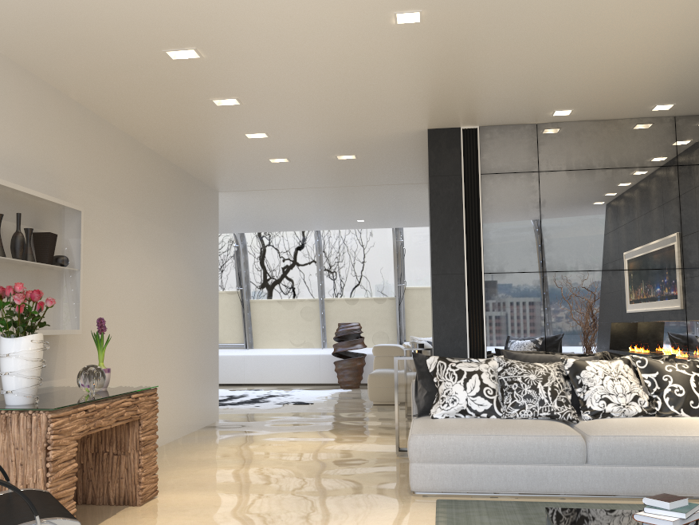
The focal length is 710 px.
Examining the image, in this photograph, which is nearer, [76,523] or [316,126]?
[76,523]

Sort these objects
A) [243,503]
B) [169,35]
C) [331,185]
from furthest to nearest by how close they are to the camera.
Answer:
[331,185] → [243,503] → [169,35]

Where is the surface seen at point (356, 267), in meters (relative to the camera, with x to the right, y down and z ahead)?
(0.14, 0.10, 14.09)

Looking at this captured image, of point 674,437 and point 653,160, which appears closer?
point 674,437

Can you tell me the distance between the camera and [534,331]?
611 cm

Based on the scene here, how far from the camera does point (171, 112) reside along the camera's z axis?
18.8 feet

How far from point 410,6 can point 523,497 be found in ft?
10.4

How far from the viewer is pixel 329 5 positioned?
3.89 m

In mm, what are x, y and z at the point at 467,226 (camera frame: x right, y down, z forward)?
(1037, -312, 6262)

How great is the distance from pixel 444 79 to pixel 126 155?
2945 mm

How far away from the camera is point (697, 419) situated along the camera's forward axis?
5.08 meters

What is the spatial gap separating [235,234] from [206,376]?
18.6 feet

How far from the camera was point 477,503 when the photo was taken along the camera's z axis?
178 inches

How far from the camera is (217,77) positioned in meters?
4.96

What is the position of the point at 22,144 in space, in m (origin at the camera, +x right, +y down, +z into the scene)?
(-2.18, -0.79, 4.64)

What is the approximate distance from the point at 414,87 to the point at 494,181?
1408 millimetres

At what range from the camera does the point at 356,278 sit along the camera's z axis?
46.4 feet

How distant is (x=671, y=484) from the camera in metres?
4.57

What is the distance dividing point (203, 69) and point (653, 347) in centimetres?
424

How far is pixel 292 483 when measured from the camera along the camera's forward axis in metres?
5.17

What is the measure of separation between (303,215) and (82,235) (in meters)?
6.11

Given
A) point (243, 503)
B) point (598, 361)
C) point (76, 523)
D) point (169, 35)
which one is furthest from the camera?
point (598, 361)

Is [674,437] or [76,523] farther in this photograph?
[674,437]
